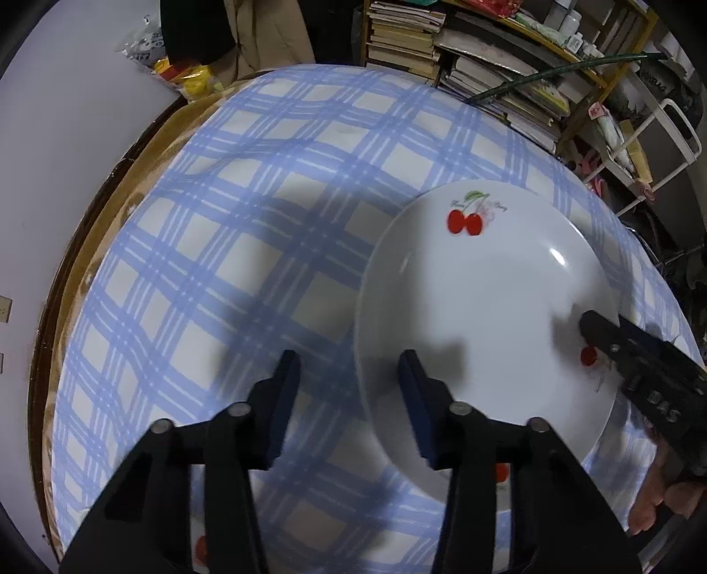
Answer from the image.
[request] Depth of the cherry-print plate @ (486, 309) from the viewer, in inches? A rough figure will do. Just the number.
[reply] 6
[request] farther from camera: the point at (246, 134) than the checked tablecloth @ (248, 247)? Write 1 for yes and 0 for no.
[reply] 1
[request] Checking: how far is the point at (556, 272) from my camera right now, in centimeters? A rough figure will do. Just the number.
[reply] 15
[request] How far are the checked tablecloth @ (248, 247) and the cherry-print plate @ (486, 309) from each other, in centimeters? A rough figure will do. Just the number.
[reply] 14
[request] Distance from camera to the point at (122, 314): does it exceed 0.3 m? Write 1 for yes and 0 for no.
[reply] 0
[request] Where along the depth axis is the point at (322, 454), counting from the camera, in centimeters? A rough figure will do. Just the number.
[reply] 12
